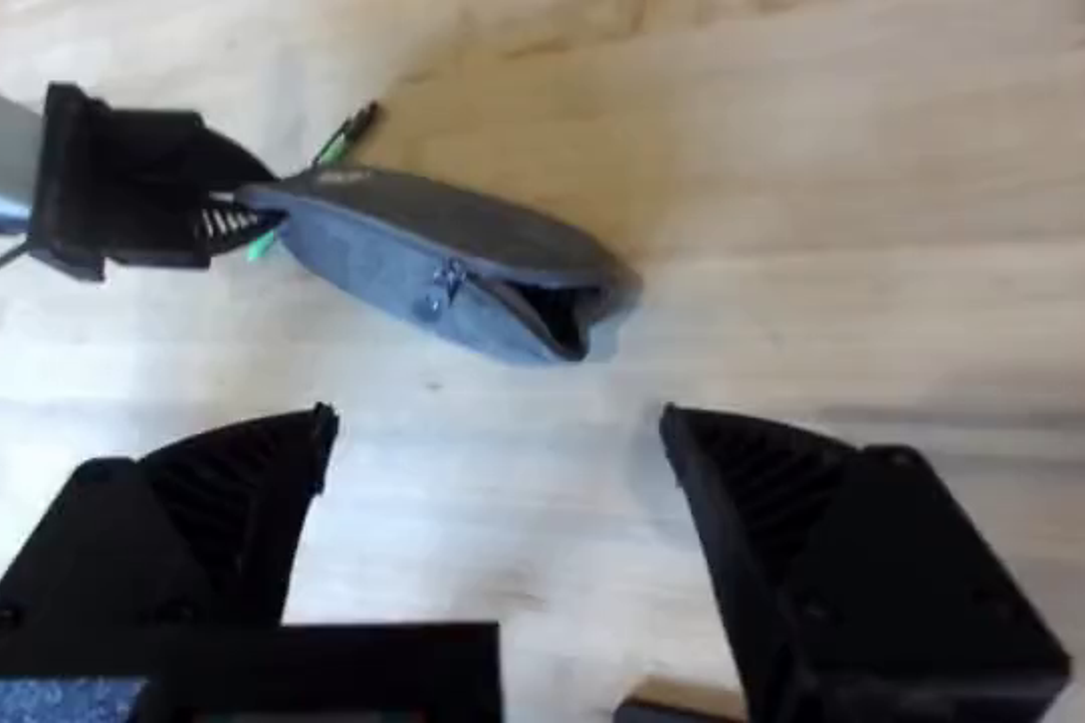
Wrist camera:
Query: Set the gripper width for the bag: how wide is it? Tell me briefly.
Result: Approximately 0.083m.
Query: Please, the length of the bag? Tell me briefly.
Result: Somewhere around 0.216m.
